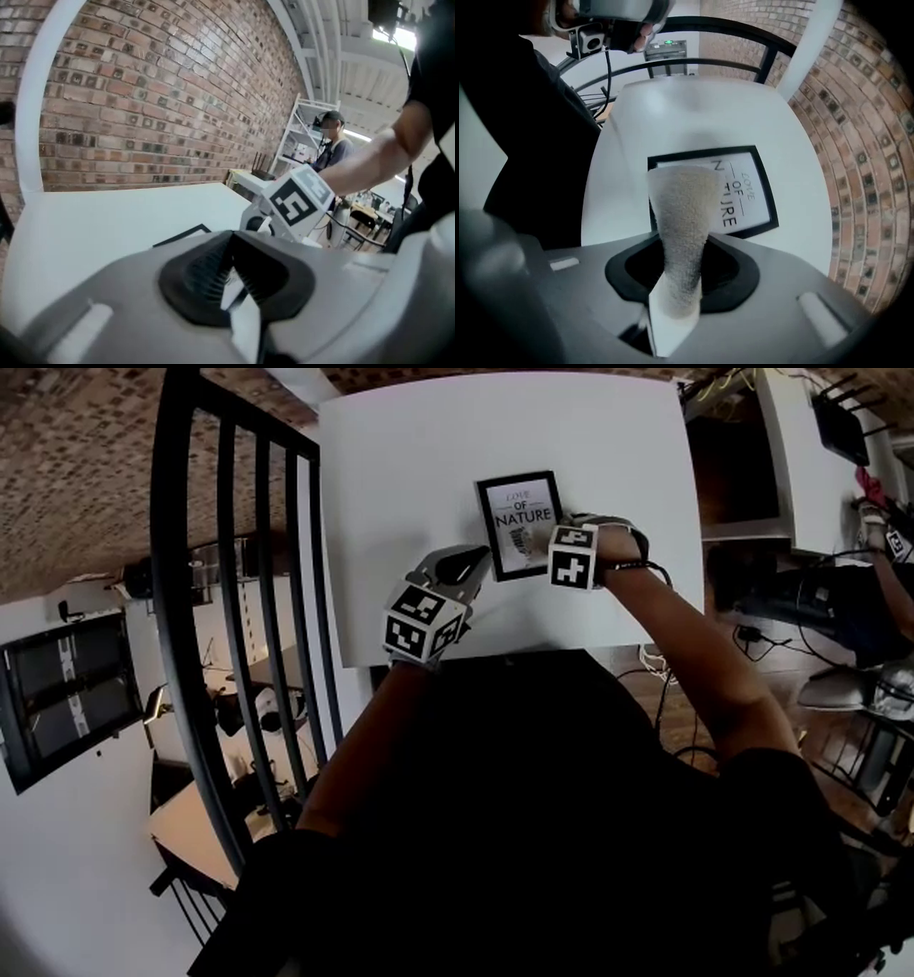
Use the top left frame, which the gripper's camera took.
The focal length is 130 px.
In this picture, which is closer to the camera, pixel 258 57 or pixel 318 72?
pixel 258 57

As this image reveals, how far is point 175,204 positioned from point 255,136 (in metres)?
1.138

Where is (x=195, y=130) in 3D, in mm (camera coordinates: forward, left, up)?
(743, 199, 319)

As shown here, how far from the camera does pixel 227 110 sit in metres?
0.848

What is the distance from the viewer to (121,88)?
0.352m

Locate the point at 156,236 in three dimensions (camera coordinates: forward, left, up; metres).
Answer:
(0.269, 0.164, -0.134)

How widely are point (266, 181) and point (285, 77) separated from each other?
1.381 metres

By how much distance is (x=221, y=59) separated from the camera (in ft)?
1.967

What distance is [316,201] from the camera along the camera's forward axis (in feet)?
0.431

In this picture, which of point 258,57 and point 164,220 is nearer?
point 164,220

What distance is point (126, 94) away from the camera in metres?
0.378

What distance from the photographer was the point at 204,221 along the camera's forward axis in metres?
0.399

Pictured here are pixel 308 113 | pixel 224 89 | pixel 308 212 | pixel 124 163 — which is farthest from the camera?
pixel 308 113

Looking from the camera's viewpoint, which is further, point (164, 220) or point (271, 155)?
point (271, 155)

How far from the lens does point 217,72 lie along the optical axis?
628mm

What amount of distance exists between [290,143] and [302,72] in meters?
1.285

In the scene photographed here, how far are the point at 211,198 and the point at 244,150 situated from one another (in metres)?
0.830

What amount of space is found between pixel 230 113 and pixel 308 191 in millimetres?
919

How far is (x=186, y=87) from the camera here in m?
0.559

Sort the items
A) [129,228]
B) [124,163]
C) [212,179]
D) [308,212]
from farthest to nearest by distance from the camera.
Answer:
[212,179]
[124,163]
[129,228]
[308,212]

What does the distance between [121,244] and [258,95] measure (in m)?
1.342

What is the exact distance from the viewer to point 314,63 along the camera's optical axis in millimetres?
1559

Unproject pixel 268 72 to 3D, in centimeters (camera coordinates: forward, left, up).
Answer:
(96.8, -41.8, 107.6)
